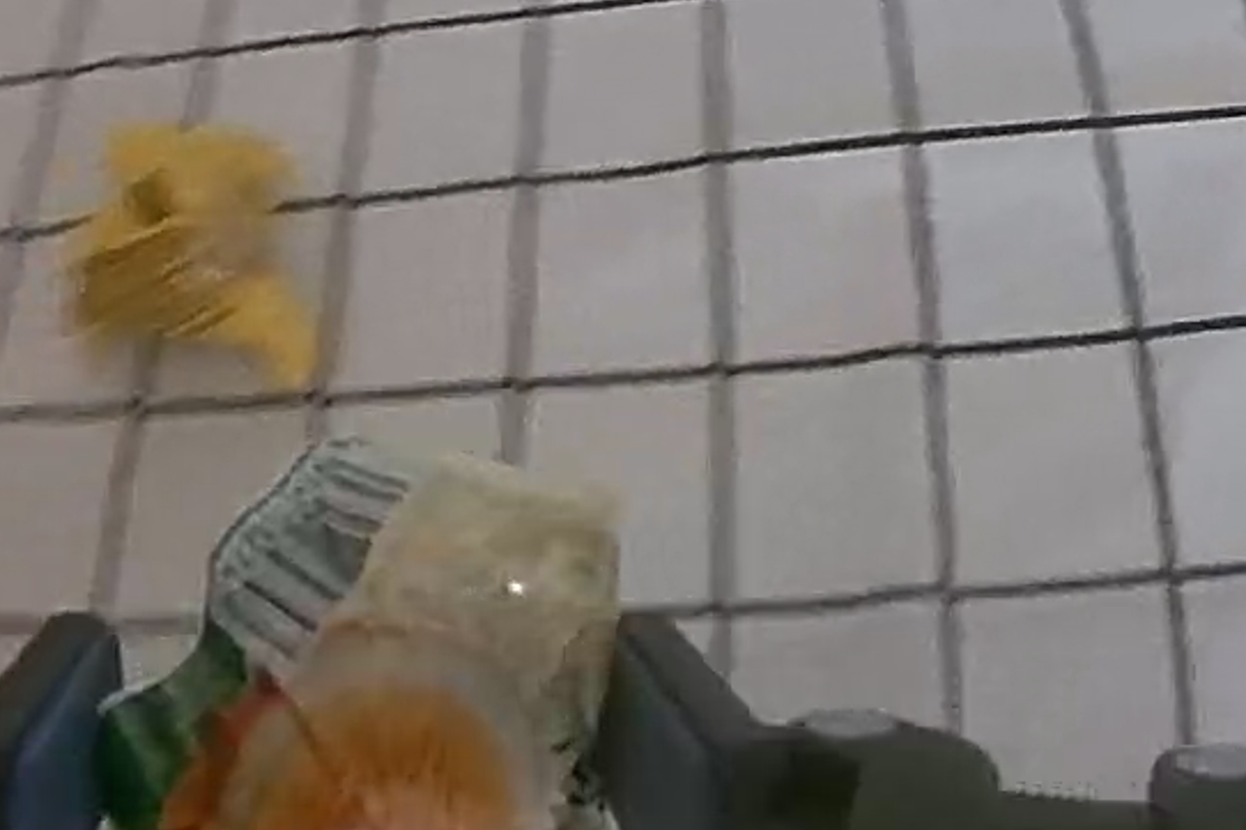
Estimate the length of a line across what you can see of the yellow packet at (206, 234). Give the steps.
Physical size ≈ 4.4 cm
Endpoints: (181, 349), (230, 127)
Apparent size = √((230 − 181)² + (349 − 127)²) = 227 px
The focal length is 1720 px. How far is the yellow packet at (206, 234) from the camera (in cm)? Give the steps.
Distance from the camera = focal length × physical size / apparent size = 1720 × 4.4 / 227 = 33.3 cm
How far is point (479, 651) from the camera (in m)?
0.128
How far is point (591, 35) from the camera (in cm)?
35.1
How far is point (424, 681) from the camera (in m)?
0.126
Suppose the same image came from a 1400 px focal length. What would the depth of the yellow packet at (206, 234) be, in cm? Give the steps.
Distance from the camera = focal length × physical size / apparent size = 1400 × 4.4 / 227 = 27.1 cm
